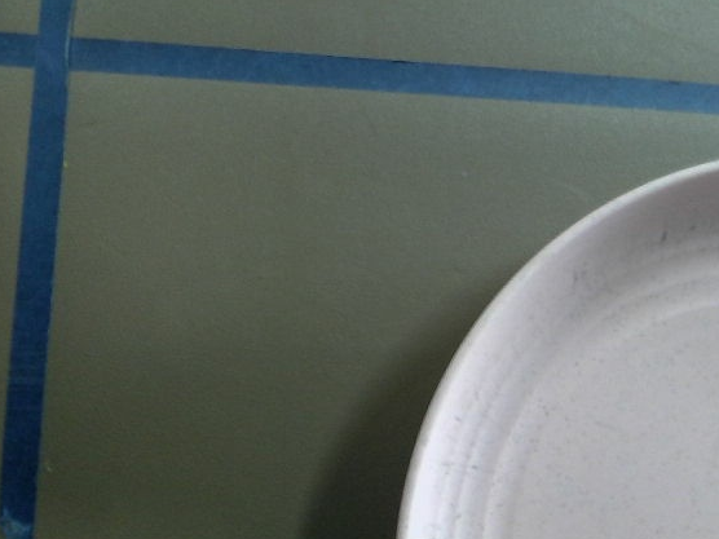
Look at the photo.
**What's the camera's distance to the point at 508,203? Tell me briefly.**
The point at 508,203 is at a depth of 18.7 cm.

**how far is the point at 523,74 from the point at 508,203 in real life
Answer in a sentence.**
Measured point to point, the point at 508,203 and the point at 523,74 are 4.2 cm apart.

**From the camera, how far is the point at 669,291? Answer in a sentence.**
From the viewpoint of this photo, the point at 669,291 is 18.2 cm away.

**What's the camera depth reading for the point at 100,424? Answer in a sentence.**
Relative to the camera, the point at 100,424 sits at a depth of 17.1 cm.

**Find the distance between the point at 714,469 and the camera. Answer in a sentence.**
The point at 714,469 lies at roughly 18.2 cm from the camera.

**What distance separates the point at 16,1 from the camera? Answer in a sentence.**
Relative to the camera, the point at 16,1 sits at a depth of 17.5 cm.

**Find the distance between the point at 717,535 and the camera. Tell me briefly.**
The point at 717,535 sits 18.1 cm from the camera.

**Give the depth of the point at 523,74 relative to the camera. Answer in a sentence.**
Judging by eye, the point at 523,74 is 19.0 cm from the camera.

